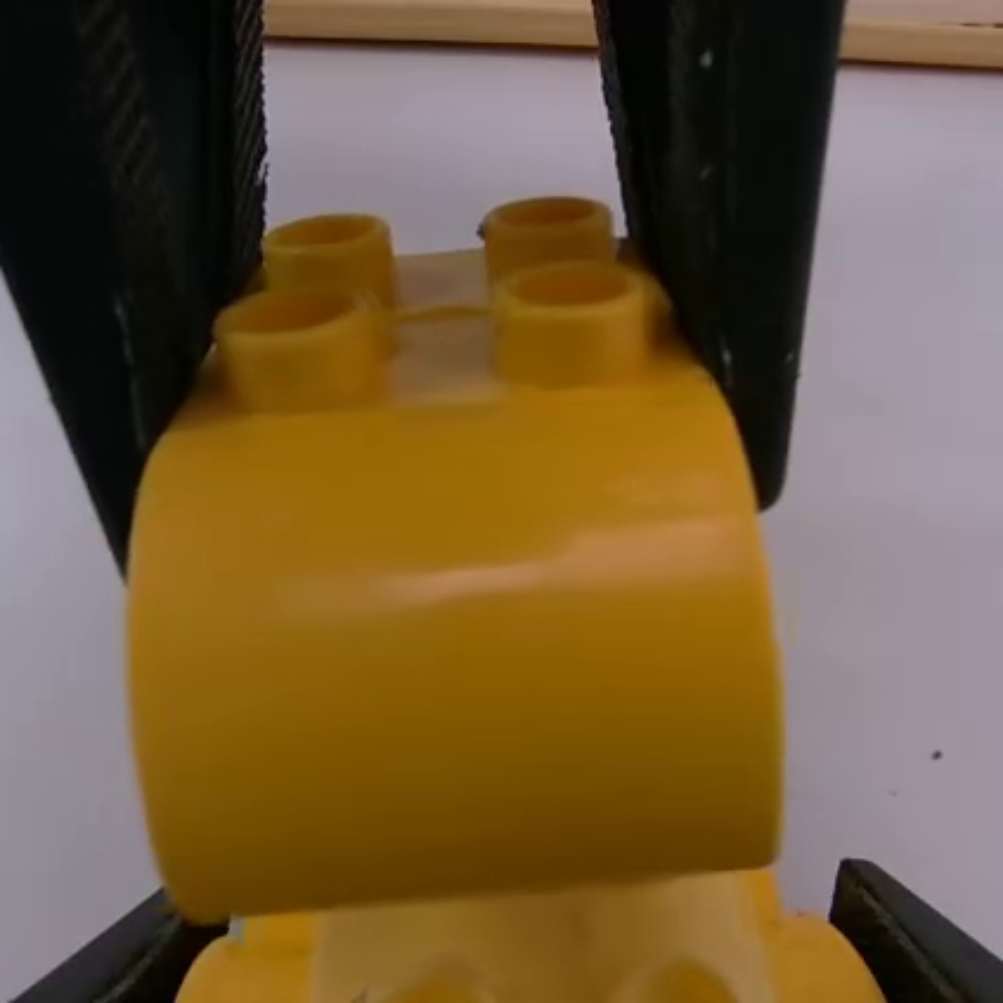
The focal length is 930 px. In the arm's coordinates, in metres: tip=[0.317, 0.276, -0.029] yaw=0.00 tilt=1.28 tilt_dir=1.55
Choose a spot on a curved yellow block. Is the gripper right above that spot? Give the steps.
Curved yellow block: at (453, 639)
Where the gripper would land: (532, 918)
Error right in the image ≈ -0.007 m
Error up in the image ≈ -0.013 m, after correcting for the viewing angle (in raw pixels, the point is above the landing spot)
Image right, in the arm's axes = (cos(yaw), sin(yaw)) = (cos(0.00), sin(0.00)) = (1.000, 0.000)
Image up, in the arm's axes = (-sin(yaw), cos(yaw)) = (0.000, 1.000)
Move = error right × image right + error up × image up = -0.007 × (1.000, 0.000) + (-0.013) × (0.000, 1.000) = (-0.007, -0.013) m
Target = tip + move = (0.317, 0.276) + (-0.007, -0.013) = (0.310, 0.263) m
Distance to move = √((-0.007)² + (-0.013)²) = 0.015 m
Lined up (within 0.02 m)? 0.015 < 0.02, so yes
